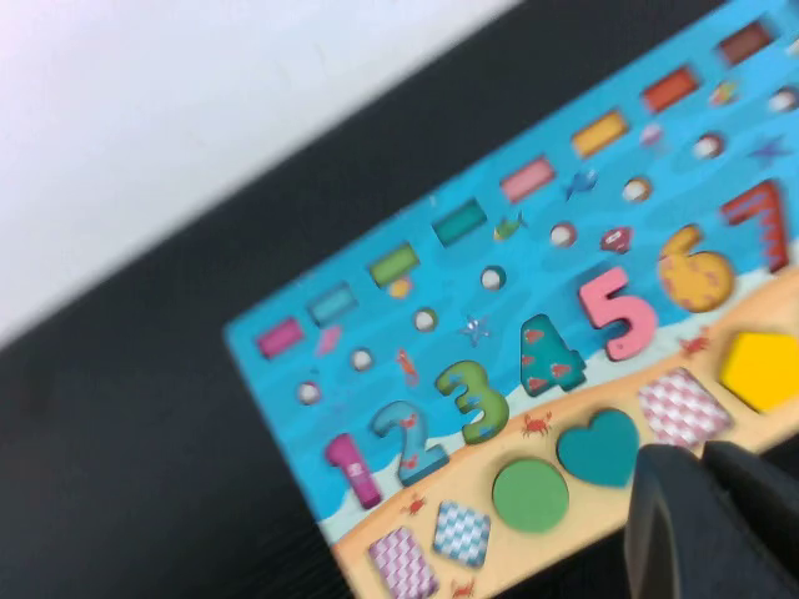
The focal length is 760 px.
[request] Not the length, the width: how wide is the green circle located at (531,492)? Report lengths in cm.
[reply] 3.4 cm
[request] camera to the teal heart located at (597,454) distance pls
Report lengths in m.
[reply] 0.356 m
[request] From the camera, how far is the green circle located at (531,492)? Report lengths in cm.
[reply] 35.9 cm
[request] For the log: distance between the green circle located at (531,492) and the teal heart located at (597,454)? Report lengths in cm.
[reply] 3.6 cm
